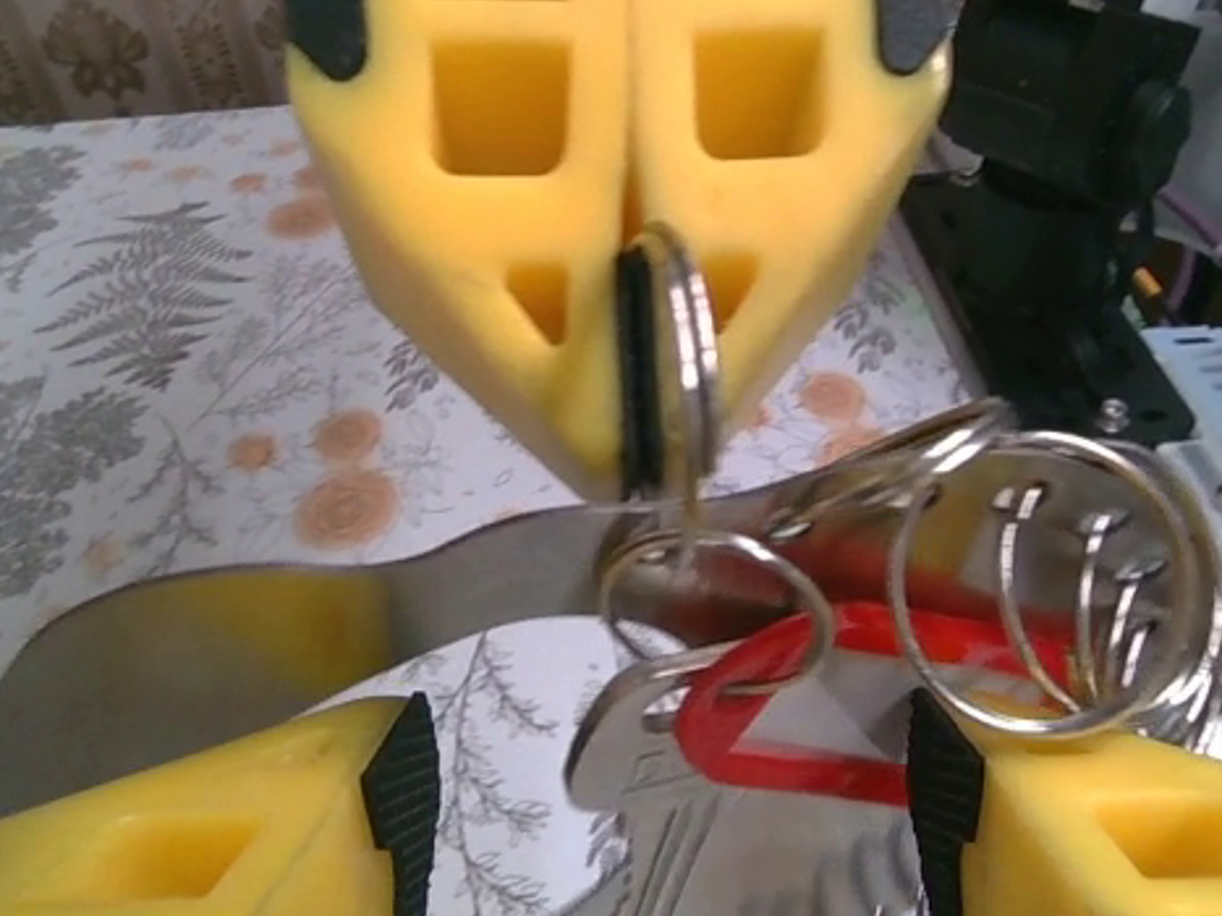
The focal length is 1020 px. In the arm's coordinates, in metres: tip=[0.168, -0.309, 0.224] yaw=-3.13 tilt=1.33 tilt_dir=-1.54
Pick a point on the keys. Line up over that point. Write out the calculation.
Keys: at (762, 744)
Where the gripper would land: (672, 741)
Offset right in the image ~ 0.008 m
Offset up in the image ~ 0.005 m
Image right, in the arm's axes = (cos(yaw), sin(yaw)) = (cos(-3.13), sin(-3.13)) = (-1.000, -0.012)
Image up, in the arm's axes = (-sin(yaw), cos(yaw)) = (0.012, -1.000)
Move = offset right * image right + offset up * image up = 0.008 * (-1.000, -0.012) + 0.005 * (0.012, -1.000) = (-0.008, -0.005) m
New position = tip + move = (0.168, -0.309) + (-0.008, -0.005) = (0.160, -0.314) m
Distance to move = sqrt((-0.008)**2 + (-0.005)**2) = 0.009 m
Lined up already (within 0.02 m)? 0.009 < 0.02, so yes
